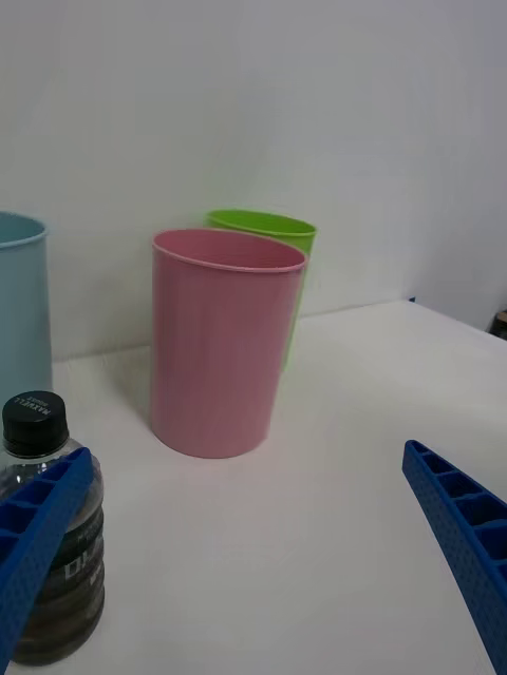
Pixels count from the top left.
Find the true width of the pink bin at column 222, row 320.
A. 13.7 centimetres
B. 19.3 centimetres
A. 13.7 centimetres
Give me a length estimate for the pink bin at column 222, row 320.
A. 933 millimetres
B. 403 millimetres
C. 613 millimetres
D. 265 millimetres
D. 265 millimetres
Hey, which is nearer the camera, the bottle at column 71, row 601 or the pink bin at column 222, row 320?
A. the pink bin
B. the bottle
B. the bottle
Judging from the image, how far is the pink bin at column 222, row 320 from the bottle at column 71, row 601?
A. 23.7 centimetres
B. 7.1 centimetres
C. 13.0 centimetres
A. 23.7 centimetres
